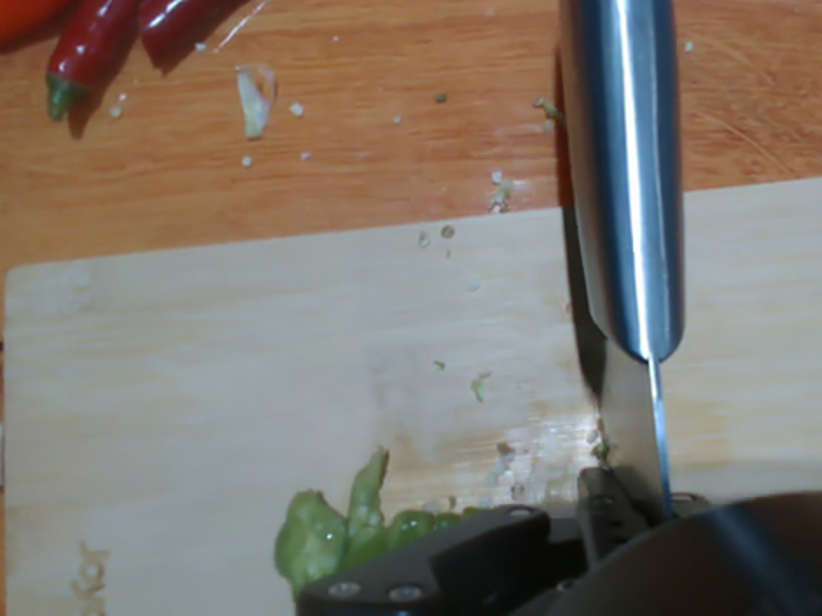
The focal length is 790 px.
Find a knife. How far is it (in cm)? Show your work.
Position in the image: (616, 18)
Opposite edges: (583, 255), (683, 251)
Apparent size = sqrt((683 - 583)^2 + (255 - 251)^2) = 100 px
True size: about 2.0 cm
Depth = focal length * true size / apparent size = 790 * 2.0 / 100 = 15.8 cm
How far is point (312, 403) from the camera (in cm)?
23.3
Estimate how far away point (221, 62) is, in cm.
27.0
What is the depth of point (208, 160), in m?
0.265
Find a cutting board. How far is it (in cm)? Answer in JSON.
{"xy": [219, 368], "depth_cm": 23.6}
